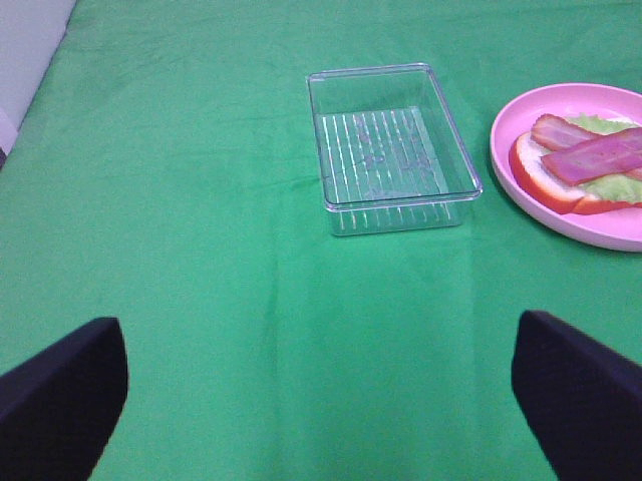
What depth does the camera see the spot at pixel (20, 386) at in metres?
Answer: 0.085 m.
What depth does the camera see the spot at pixel (555, 255) at in metres?
Answer: 0.431 m.
What depth does the camera see the spot at pixel (200, 295) at in metres?
Answer: 0.412 m.
What depth does the camera see the spot at pixel (71, 446) at in metres?
Answer: 0.097 m.
What depth does the camera see the spot at pixel (376, 279) at in metres?
Answer: 0.418 m.
What depth does the camera see the spot at pixel (462, 20) at in metres?
Answer: 0.675 m.
